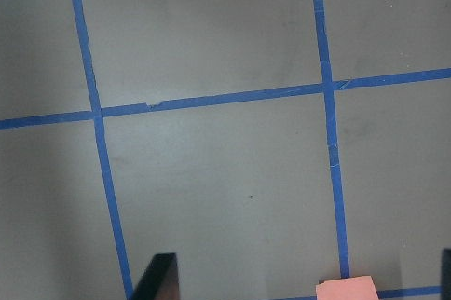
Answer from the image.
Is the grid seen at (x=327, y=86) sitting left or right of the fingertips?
It's right for the grid seen at (x=327, y=86).
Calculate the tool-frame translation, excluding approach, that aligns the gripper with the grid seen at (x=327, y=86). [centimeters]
Go 4.1 cm to the right and 4.5 cm up.
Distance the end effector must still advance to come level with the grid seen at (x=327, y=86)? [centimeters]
About 29.0 cm.
